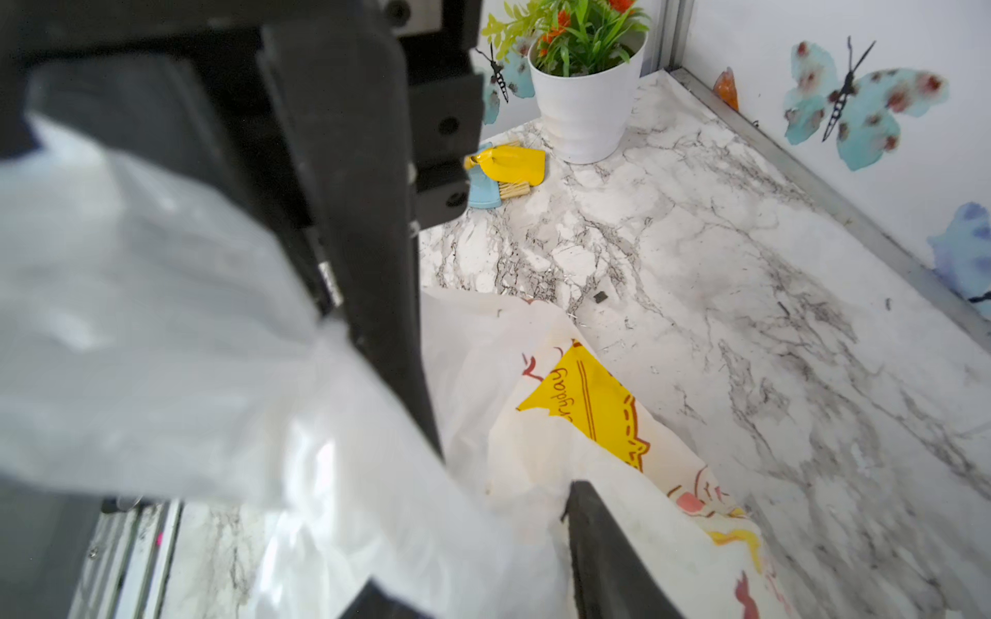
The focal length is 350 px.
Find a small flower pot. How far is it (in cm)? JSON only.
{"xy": [586, 104], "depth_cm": 37.6}
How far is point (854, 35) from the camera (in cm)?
32.1
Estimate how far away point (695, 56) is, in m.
0.52
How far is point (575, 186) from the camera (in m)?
0.44
